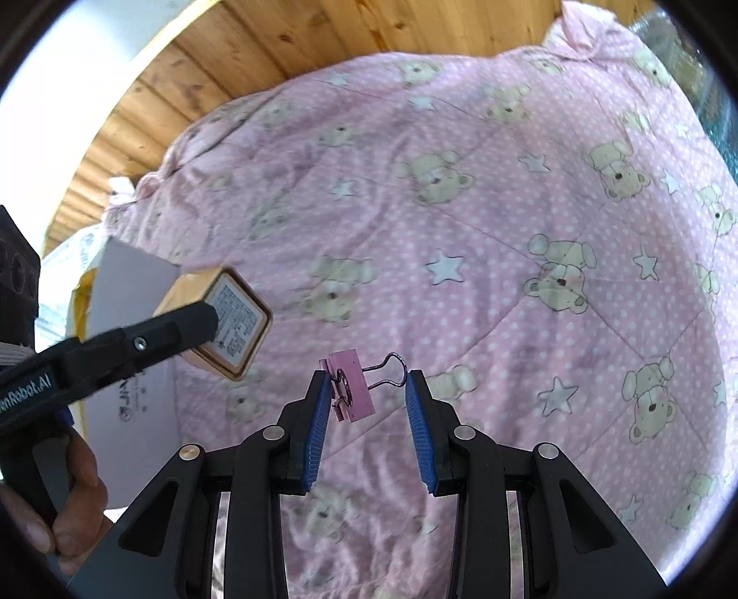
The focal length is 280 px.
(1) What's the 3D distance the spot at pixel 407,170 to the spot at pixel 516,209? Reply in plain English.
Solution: Close to 4.0 inches.
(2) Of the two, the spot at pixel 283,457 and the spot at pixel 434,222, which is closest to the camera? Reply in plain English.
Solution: The nearer one is the spot at pixel 283,457.
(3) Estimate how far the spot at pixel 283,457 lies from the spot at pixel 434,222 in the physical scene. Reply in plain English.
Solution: It comes to 7.6 inches.
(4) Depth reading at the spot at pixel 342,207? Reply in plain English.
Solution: Close to 9.7 inches.
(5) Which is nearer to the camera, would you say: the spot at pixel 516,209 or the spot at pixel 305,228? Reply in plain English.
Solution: That would be the spot at pixel 516,209.
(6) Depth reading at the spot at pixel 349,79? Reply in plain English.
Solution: It's roughly 9.8 inches from the lens.
